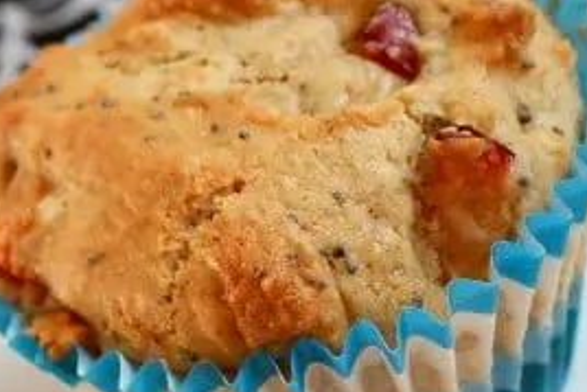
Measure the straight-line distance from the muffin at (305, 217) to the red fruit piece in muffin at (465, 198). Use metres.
Approx. 0.017 metres.
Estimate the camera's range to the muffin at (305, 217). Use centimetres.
Approx. 23.9 centimetres.
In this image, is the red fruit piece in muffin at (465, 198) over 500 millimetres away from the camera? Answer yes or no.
No.
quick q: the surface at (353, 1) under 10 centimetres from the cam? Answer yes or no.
No.
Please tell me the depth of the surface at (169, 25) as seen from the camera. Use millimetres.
Approx. 267 millimetres.
